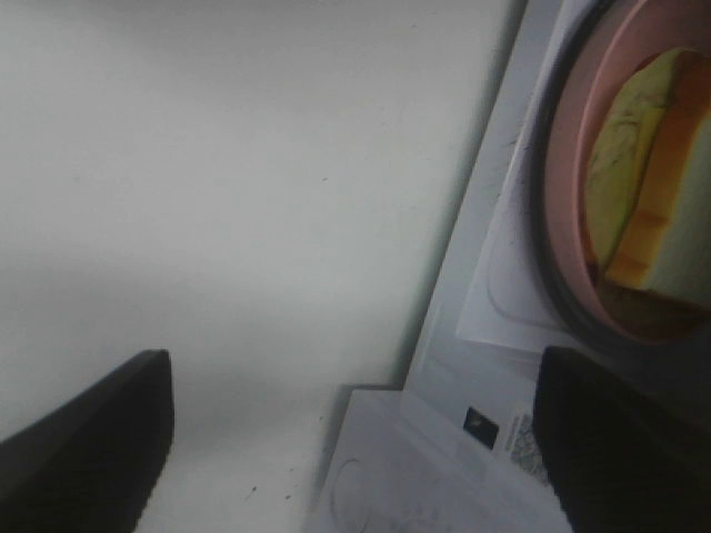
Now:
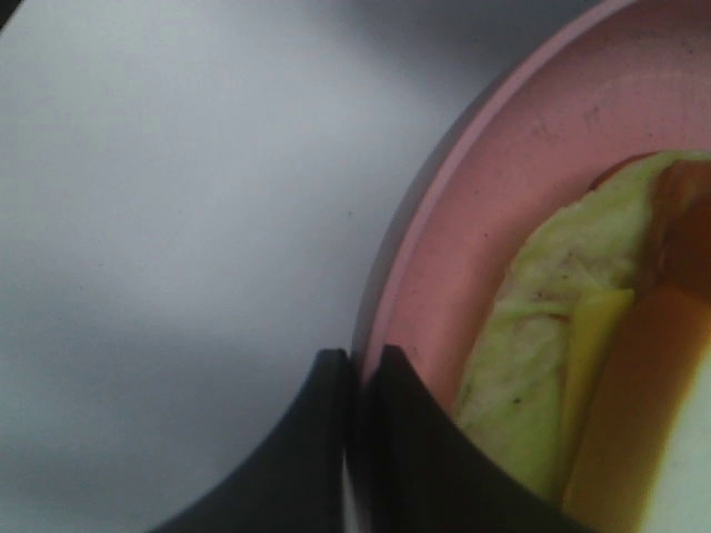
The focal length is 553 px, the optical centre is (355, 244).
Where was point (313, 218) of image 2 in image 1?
[39, 208]
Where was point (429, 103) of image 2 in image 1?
[135, 44]
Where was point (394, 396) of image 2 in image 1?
on the gripper
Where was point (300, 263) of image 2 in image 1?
[44, 260]
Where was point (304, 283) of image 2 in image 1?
[59, 278]
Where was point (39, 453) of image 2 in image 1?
out of view
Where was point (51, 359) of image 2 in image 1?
out of view
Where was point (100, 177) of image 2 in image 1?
out of view
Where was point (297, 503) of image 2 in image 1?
on the gripper
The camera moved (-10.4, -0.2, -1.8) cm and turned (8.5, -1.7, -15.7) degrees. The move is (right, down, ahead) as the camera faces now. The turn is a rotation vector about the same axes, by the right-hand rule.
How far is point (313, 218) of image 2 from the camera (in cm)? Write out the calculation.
Match in image 1: (39, 208)
Lens distortion: small
Without the rotation = (39, 208) rotated by (-8.5, 1.7, 15.7) degrees = (73, 209)
Disparity in x = 73 - 313 = -240 px
Pixels from centre = 73 - 355 = -282 px
Depth = (focal length * move right - pixels from centre * move ahead) / disparity = (553 * (-10.4) - (-282) * (-1.8)) / (-240) = (-5751.2 - 507.6) / (-240) = -6258.8 / (-240) = 26.1 cm
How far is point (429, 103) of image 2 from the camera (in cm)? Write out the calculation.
Match in image 1: (135, 44)
Lens distortion: small
Without the rotation = (135, 44) rotated by (-8.5, 1.7, 15.7) degrees = (211, 87)
Disparity in x = 211 - 429 = -218 px
Pixels from centre = 211 - 355 = -144 px
Depth = (focal length * move right - pixels from centre * move ahead) / disparity = (553 * (-10.4) - (-144) * (-1.8)) / (-218) = (-5751.2 - 259.2) / (-218) = -6010.4 / (-218) = 27.6 cm
